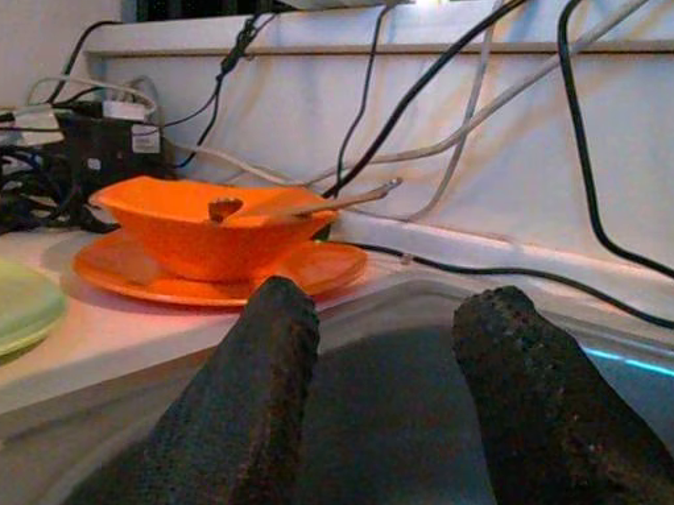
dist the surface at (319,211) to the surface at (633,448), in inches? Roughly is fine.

Going straight from the surface at (319,211) to the surface at (633,448) covers 12 inches.

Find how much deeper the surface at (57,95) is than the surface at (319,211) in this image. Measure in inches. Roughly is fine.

Seen from the camera, the surface at (57,95) lies further off than the surface at (319,211) by about 16 inches.

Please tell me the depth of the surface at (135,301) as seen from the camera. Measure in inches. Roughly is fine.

The z-distance from the camera to the surface at (135,301) is 14 inches.

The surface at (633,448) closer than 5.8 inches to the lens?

Yes

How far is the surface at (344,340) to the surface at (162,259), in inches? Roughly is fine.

The surface at (344,340) and the surface at (162,259) sit about 6 inches from each other.

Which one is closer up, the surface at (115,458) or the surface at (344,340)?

Between the surface at (115,458) and the surface at (344,340), the one more in the foreground is the surface at (115,458).

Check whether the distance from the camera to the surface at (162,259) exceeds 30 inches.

No

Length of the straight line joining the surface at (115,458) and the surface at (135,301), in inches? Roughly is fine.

In the real scene, the surface at (115,458) and the surface at (135,301) are separated by 6 inches, point to point.

